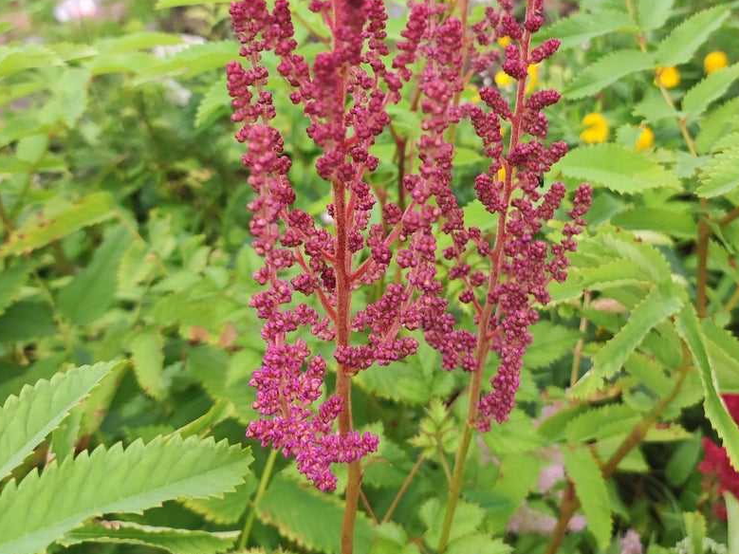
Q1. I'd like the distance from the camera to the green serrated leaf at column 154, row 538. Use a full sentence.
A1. Judging by eye, the green serrated leaf at column 154, row 538 is 0.486 meters from the camera.

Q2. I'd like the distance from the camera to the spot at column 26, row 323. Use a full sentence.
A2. Judging by eye, the spot at column 26, row 323 is 0.685 meters from the camera.

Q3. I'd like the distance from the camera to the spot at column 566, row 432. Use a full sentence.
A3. Judging by eye, the spot at column 566, row 432 is 0.646 meters from the camera.

